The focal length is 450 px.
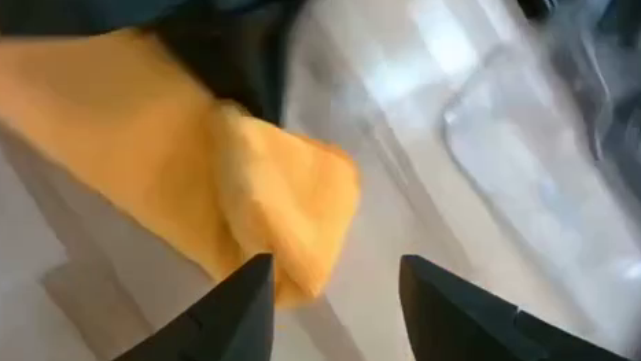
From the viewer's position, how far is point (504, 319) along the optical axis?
0.071 meters

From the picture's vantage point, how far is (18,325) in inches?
6.24

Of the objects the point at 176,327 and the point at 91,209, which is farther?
the point at 91,209

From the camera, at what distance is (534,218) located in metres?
0.326

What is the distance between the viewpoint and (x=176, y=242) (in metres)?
0.195

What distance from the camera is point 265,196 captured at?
0.623ft

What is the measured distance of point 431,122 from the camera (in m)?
0.302

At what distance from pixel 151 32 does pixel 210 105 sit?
42 millimetres

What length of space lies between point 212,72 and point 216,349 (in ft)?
0.538

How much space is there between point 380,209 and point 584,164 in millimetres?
225

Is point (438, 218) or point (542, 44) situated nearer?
point (438, 218)

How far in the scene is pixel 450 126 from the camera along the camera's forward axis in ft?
1.019

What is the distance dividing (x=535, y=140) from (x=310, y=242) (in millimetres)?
243

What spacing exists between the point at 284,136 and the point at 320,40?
0.308 ft

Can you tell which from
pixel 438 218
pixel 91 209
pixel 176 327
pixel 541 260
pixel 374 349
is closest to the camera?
pixel 176 327

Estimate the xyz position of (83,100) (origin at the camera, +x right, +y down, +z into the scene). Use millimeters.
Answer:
(-103, -35, 192)

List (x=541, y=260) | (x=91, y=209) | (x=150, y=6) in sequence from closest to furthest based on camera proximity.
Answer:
1. (x=150, y=6)
2. (x=91, y=209)
3. (x=541, y=260)

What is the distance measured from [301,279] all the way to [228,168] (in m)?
0.058

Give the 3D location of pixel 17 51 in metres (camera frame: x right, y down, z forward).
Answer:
(-0.127, -0.054, 0.184)

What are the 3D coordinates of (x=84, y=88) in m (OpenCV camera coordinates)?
(-0.103, -0.040, 0.194)

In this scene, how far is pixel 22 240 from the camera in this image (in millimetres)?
167

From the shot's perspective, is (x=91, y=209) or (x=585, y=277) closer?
(x=91, y=209)

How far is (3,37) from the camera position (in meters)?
0.133
